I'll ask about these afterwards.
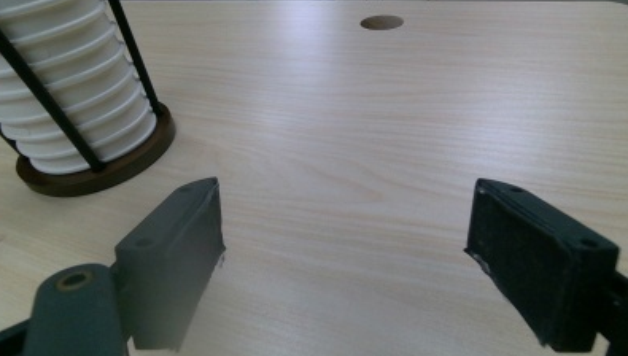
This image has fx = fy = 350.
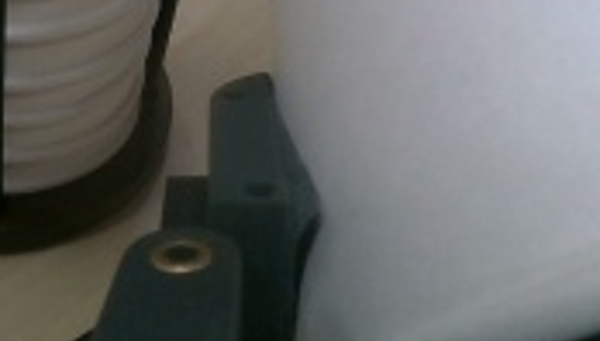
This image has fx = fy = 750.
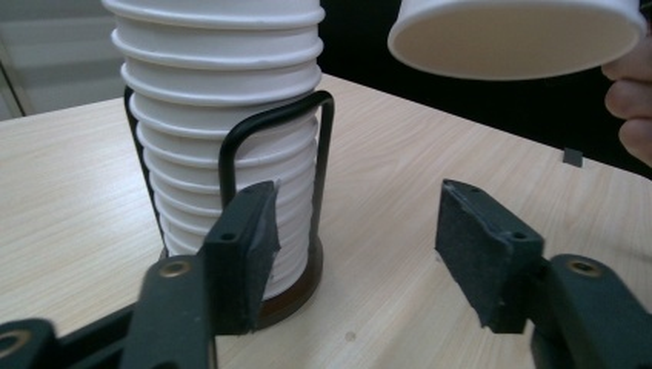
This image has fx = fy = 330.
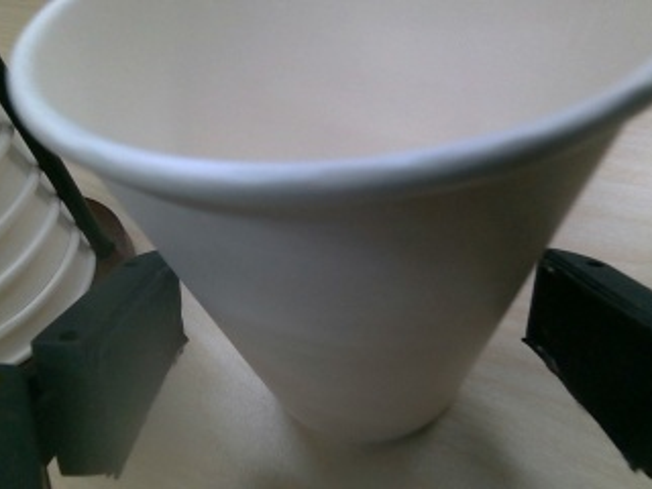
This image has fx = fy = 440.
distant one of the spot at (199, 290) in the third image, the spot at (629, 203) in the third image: The spot at (629, 203) in the third image.
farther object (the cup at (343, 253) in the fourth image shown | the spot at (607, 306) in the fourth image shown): The spot at (607, 306) in the fourth image shown.
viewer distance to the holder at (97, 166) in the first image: 216mm.
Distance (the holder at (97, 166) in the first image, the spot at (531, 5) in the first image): 460mm.
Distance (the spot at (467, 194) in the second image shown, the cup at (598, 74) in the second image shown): 15mm.
